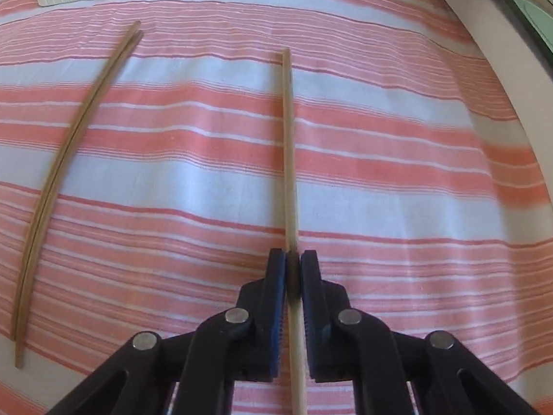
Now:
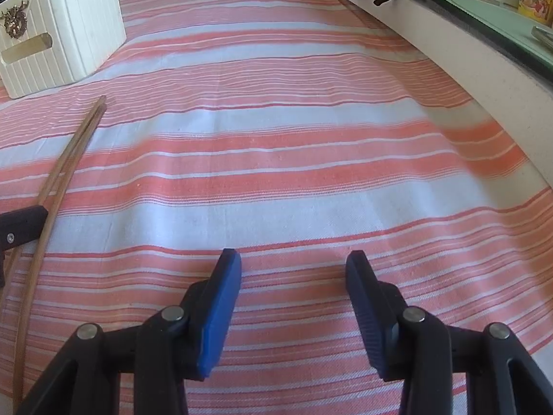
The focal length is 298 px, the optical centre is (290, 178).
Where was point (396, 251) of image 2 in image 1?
[413, 263]
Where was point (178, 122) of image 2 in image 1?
[223, 71]
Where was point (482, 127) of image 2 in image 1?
[519, 151]
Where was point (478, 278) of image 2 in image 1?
[475, 308]
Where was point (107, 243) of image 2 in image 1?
[132, 196]
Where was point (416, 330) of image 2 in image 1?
on the gripper
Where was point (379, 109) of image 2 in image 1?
[429, 105]
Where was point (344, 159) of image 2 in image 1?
[387, 153]
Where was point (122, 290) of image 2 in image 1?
[144, 251]
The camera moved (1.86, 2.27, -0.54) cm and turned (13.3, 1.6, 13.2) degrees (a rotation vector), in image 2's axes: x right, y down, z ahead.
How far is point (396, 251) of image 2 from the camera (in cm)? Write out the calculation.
Match in image 1: (413, 263)
Lens distortion: too large to triangulate
Estimated depth ≈ 12.5 cm
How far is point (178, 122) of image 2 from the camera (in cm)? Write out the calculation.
Match in image 1: (223, 71)
Lens distortion: too large to triangulate
Estimated depth ≈ 18.7 cm
